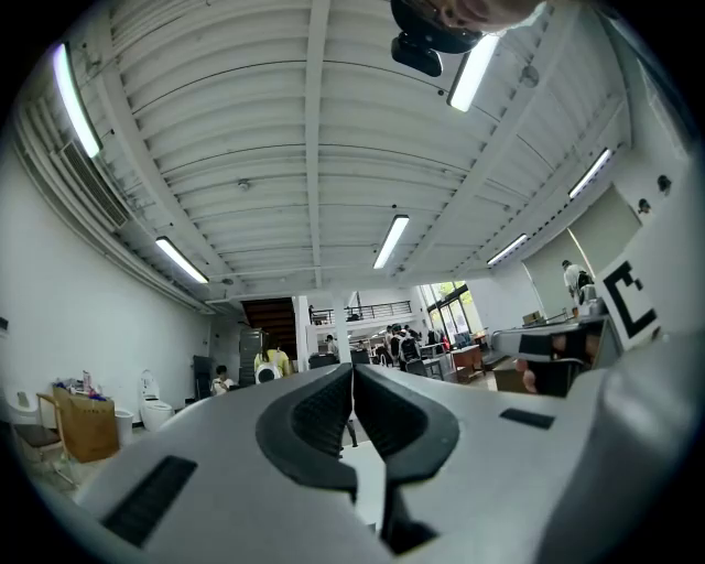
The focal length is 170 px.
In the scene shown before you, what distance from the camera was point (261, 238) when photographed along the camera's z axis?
2.241m

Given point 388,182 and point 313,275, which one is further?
point 313,275

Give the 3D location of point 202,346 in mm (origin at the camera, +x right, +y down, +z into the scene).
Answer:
(-3805, 1670, 3272)

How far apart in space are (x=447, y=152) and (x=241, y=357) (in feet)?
15.859

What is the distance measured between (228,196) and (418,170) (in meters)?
2.171

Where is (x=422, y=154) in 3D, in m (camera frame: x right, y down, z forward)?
(0.769, -1.358, 1.441)

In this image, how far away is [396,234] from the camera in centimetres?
213.2

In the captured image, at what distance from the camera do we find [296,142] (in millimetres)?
1211

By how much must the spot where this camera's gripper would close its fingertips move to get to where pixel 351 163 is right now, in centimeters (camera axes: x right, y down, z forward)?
(0.8, -126.0, 137.9)

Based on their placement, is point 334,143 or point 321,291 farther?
point 321,291

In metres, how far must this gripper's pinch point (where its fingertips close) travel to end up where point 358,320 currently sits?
5.656

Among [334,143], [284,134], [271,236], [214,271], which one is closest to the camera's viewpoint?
[284,134]

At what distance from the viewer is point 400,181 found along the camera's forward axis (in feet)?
5.719

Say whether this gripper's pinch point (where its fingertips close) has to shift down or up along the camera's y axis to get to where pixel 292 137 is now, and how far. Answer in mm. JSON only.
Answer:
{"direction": "up", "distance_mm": 1338}

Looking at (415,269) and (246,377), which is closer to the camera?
(246,377)

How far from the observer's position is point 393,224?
77.32 inches

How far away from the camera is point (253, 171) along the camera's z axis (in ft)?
4.435

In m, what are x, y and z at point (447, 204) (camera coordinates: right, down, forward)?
(1.425, -1.134, 2.104)

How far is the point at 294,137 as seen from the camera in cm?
116.1

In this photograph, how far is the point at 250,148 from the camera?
3.732 ft

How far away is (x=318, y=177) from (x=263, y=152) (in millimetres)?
608

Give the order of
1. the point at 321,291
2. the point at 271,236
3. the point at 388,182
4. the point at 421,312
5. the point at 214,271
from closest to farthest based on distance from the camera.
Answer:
1. the point at 388,182
2. the point at 271,236
3. the point at 214,271
4. the point at 321,291
5. the point at 421,312

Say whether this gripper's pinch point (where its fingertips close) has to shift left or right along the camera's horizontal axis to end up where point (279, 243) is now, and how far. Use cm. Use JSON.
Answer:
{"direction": "left", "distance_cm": 110.7}

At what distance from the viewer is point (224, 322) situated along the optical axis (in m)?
4.083

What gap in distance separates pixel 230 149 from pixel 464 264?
5.243 meters

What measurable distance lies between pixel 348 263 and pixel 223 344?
13.685 ft

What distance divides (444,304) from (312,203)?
19.016 ft
